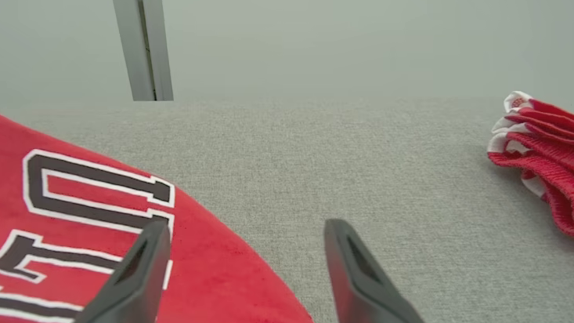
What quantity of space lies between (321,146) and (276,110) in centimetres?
8.5

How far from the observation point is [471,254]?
0.229 m

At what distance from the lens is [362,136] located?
343mm

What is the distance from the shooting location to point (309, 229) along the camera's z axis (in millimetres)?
233

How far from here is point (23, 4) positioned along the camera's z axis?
23.56 inches

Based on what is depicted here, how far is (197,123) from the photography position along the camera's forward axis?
348mm

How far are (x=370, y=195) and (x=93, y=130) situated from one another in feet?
0.779

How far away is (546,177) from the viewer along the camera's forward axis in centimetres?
25.5

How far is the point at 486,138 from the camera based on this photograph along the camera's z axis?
1.173 feet

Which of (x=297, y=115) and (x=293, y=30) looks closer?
(x=297, y=115)

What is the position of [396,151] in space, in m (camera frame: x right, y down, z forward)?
(0.085, -0.007, 0.323)

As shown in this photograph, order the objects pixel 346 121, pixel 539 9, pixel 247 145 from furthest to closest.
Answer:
pixel 539 9, pixel 346 121, pixel 247 145

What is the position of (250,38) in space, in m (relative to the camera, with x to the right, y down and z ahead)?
(-0.063, -0.207, 0.677)

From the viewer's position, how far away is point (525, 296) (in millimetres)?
208

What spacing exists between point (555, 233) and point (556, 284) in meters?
0.046

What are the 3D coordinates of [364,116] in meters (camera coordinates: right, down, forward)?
(0.072, -0.042, 0.390)

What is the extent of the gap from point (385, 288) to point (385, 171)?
219mm

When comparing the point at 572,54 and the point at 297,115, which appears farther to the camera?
the point at 572,54

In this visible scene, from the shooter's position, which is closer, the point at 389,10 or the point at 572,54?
the point at 389,10

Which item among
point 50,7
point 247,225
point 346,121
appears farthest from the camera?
point 50,7

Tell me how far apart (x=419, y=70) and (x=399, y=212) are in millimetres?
542

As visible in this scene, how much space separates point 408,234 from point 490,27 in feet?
1.967

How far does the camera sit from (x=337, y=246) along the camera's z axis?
3.76 inches
